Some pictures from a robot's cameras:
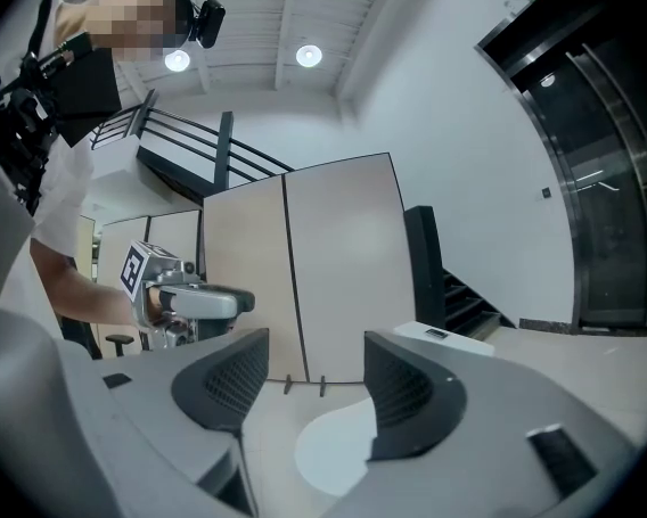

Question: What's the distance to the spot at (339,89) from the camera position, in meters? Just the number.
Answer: 3.59

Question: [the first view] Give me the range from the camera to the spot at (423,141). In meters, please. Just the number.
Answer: 2.14

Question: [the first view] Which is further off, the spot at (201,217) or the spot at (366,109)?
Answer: spot at (366,109)

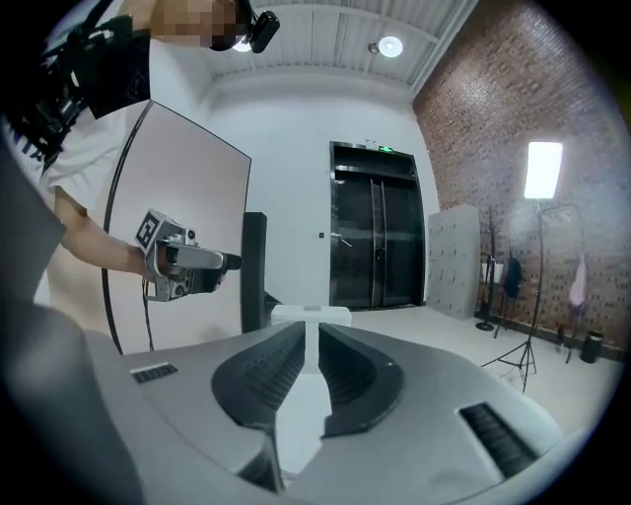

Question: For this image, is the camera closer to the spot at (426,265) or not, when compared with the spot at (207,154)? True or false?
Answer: False.

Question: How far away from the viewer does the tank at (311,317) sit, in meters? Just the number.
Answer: 0.61

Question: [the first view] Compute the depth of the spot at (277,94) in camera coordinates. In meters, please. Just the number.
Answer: 3.29

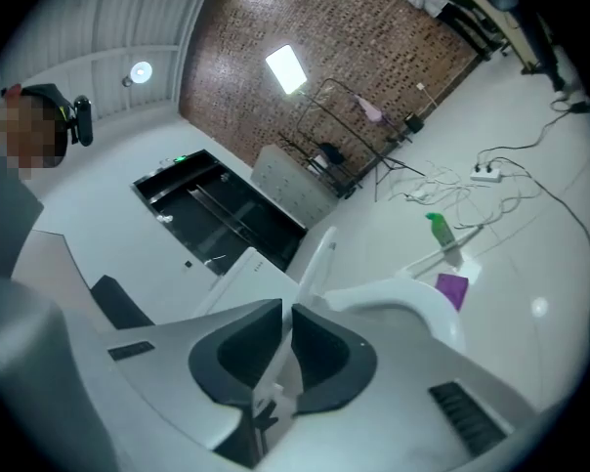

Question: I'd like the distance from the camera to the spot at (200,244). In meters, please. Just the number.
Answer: 2.22

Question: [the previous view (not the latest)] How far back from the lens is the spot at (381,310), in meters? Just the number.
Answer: 2.56

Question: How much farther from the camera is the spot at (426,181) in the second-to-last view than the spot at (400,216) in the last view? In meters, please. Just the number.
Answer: 1.58

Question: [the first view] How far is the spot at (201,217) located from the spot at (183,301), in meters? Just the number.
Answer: 1.93

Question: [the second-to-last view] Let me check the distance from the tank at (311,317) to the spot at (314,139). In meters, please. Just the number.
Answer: 3.25

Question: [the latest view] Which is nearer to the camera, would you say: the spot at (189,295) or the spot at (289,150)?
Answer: spot at (189,295)

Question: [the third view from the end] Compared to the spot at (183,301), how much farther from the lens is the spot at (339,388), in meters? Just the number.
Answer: 1.06

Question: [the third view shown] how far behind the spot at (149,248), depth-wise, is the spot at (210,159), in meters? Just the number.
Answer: 1.32

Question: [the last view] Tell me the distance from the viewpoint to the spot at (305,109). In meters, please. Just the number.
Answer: 2.11

